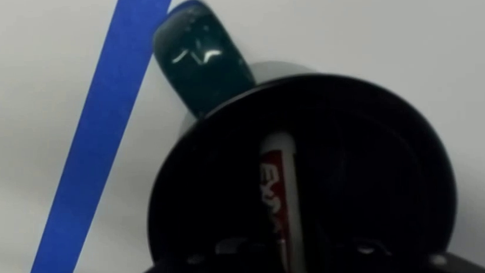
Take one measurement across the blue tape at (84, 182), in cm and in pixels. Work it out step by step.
True span ≈ 2.4 cm
Opposite edges: (62, 172), (104, 187)
Apparent span = √((104 − 62)² + (187 − 172)²) = 45 px
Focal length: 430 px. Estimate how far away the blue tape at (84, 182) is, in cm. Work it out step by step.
Distance = focal length × true span / apparent span = 430 × 2.4 / 45 = 22.9 cm
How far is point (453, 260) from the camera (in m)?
0.120
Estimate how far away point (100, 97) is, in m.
0.220
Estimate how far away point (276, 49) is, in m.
0.211
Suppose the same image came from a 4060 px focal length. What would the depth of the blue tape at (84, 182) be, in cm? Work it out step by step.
Distance = focal length × true span / apparent span = 4060 × 2.4 / 45 = 216.5 cm
